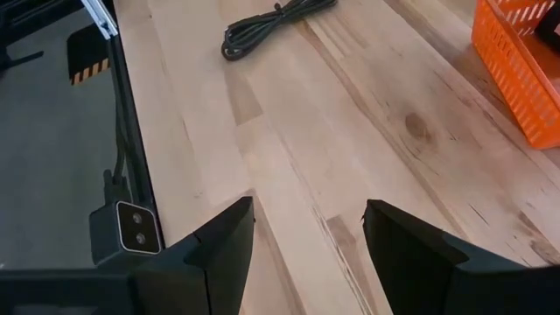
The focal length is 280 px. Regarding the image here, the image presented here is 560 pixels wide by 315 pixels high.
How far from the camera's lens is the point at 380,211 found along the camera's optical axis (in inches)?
3.52

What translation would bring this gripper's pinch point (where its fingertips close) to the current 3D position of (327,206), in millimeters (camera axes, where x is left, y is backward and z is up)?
(-24, -127, -20)

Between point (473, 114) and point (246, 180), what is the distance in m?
0.21

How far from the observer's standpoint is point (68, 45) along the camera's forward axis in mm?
1894

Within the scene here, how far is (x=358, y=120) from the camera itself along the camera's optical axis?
0.27 meters

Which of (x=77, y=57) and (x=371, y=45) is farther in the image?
(x=77, y=57)

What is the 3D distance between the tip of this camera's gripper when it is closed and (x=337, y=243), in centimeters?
12.5

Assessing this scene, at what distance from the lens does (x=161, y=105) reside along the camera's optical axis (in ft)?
1.07

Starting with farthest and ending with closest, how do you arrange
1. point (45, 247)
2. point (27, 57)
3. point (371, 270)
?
point (27, 57) → point (45, 247) → point (371, 270)

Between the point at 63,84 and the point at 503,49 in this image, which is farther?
the point at 63,84

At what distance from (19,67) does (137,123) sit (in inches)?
93.11

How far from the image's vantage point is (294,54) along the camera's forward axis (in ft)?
1.04

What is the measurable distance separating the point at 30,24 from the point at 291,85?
1.526ft

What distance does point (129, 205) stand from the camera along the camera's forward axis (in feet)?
0.75

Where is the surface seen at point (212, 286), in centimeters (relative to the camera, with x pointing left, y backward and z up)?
(1.6, -6.2, -2.8)

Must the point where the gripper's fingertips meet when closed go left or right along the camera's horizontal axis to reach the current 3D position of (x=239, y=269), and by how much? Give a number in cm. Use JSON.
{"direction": "left", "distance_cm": 2.4}

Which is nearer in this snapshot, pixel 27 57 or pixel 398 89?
pixel 398 89

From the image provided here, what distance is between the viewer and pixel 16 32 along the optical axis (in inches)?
17.87

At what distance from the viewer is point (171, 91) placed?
334 mm

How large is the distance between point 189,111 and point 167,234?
13.3 cm

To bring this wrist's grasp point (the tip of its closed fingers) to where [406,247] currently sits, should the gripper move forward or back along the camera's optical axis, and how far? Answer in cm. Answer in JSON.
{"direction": "back", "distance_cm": 3.4}

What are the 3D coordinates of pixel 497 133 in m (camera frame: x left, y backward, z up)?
(-0.173, -0.231, 0.021)

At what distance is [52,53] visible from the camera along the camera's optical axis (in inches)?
75.17

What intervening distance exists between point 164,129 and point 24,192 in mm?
1651

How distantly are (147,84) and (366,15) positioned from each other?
0.27m

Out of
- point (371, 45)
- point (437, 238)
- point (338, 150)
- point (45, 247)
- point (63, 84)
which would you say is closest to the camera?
point (437, 238)

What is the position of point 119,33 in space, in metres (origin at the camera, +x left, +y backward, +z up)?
(0.240, -0.409, 0.182)
